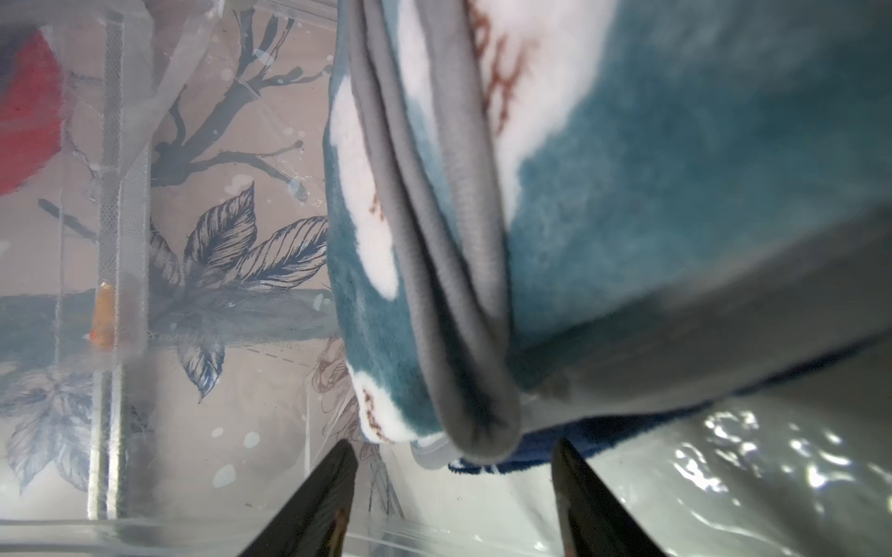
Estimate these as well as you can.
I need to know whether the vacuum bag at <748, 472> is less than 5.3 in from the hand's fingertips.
Yep

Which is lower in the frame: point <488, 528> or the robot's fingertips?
Point <488, 528>

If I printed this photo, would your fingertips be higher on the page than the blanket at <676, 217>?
Nope

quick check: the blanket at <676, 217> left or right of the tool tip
Right

